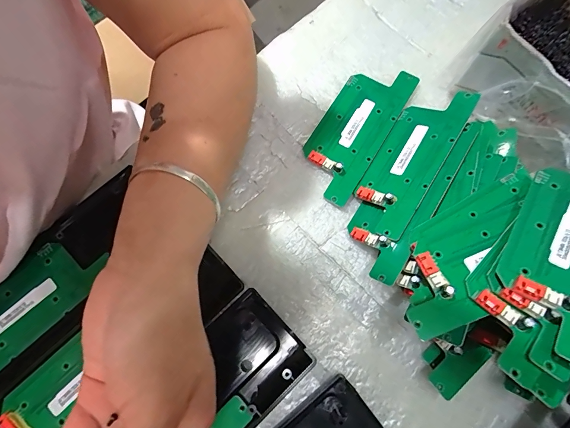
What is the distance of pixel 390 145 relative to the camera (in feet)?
0.91

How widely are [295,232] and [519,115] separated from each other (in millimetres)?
190

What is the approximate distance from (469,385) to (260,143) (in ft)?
0.79

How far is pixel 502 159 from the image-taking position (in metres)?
0.25

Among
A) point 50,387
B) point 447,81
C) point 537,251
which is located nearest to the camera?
point 537,251

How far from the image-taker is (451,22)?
0.32 m

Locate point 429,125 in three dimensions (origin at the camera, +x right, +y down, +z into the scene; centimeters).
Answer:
(11.7, -7.2, 27.4)

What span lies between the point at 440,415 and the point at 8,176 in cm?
29.8

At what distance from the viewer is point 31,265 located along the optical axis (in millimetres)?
247

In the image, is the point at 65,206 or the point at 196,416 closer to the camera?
the point at 196,416

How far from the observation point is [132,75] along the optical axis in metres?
0.46

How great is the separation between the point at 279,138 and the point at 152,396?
21.1 centimetres

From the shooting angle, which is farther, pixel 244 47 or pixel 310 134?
pixel 310 134

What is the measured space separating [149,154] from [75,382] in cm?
16.4

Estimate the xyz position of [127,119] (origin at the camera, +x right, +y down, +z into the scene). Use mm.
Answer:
(-181, -108, 388)

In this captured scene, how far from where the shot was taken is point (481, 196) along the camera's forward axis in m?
0.23

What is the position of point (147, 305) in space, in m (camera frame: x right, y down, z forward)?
(-0.061, 0.041, 0.151)

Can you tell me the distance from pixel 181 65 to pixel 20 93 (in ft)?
0.31

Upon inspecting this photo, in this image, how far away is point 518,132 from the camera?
25.7 centimetres

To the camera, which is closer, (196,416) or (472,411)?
(196,416)

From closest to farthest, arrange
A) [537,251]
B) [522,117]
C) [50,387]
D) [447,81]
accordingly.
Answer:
[537,251]
[50,387]
[522,117]
[447,81]

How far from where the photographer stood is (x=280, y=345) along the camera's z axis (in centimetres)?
24.1

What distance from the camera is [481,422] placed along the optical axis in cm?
23.5
